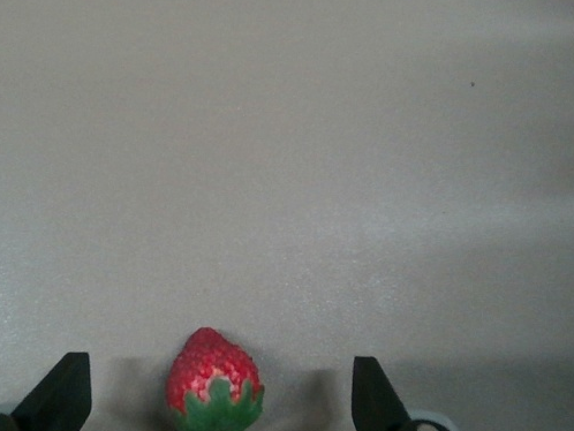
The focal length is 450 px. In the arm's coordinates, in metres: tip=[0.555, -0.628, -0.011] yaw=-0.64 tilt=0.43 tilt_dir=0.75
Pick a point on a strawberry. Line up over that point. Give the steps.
Strawberry: at (214, 392)
Going straight down, the gripper lands at: (222, 382)
Gap right in the picture: about -0.003 m
Gap up in the picture: about -0.002 m
Picture right, in the arm's axes = (cos(yaw), sin(yaw)) = (cos(-0.64), sin(-0.64)) = (0.802, -0.597)
Picture up, in the arm's axes = (-sin(yaw), cos(yaw)) = (0.597, 0.802)
Move = gap right * picture right + gap up * picture up = -0.003 * (0.802, -0.597) + (-0.002) * (0.597, 0.802) = (-0.004, 0.000) m
Target = tip + move = (0.555, -0.628) + (-0.004, 0.000) = (0.551, -0.628) m
Distance to move = sqrt((-0.004)^2 + 0.000^2) = 0.004 m
Lined up to begin with (within 0.02 m)? 0.004 < 0.02, so yes
